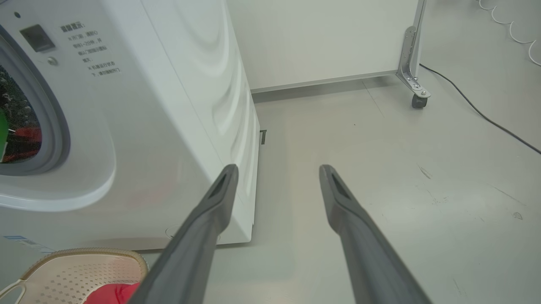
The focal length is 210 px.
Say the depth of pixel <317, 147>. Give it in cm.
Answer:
69.8 cm.
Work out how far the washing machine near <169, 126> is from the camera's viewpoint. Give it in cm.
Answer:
23.5 cm.
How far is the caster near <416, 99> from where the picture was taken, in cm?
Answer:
71.4 cm.
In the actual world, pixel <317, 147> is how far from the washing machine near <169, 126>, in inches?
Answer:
21.3 in.
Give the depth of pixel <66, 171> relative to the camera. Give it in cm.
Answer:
31.9 cm.
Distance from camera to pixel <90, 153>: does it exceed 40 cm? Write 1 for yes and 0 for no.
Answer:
0
